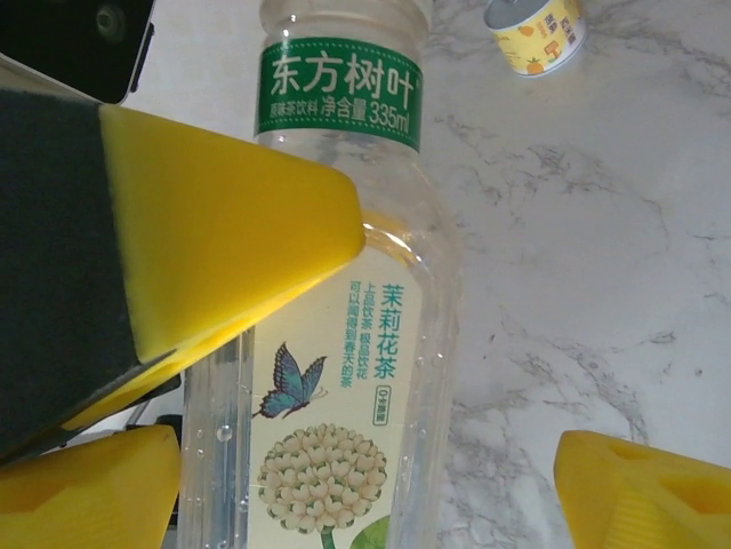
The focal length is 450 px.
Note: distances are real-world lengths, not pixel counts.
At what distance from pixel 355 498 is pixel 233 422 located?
27 mm

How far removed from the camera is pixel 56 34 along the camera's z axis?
0.370 feet

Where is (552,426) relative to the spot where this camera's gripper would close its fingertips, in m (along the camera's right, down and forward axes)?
(0.126, 0.064, 0.209)

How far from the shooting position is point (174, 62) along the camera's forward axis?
533 mm

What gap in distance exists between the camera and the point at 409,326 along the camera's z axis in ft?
0.282

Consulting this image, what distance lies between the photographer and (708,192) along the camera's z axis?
0.963 ft

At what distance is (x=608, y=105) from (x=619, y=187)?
0.267ft

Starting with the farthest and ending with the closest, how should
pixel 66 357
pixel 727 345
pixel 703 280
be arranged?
pixel 703 280 → pixel 727 345 → pixel 66 357

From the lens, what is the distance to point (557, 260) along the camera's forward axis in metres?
0.345

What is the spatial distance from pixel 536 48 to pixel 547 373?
0.289m

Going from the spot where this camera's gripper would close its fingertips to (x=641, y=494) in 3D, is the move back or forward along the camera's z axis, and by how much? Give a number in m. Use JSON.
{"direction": "back", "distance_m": 0.027}

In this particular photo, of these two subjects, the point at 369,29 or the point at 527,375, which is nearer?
the point at 369,29

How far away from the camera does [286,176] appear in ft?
0.219

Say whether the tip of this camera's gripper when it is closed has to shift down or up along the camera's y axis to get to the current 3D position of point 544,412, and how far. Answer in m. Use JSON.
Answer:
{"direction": "down", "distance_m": 0.056}

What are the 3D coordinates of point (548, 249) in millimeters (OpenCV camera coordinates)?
(145, -22, 354)

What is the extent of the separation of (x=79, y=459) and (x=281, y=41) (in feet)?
0.276

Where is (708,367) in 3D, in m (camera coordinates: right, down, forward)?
(0.199, 0.052, 0.258)

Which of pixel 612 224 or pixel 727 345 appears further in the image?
pixel 612 224

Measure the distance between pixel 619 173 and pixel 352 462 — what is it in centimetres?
34.1

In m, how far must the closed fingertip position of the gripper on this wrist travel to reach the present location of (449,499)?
0.274

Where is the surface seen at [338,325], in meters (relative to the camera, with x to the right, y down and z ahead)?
(-0.005, 0.009, 0.082)

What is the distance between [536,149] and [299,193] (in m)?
0.383

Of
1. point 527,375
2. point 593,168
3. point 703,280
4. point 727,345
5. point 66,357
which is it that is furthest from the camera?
point 593,168

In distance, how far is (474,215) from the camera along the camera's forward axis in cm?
41.7

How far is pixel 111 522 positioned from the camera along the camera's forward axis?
2.79 inches

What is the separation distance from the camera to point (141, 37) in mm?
135

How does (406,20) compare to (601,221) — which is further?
(601,221)
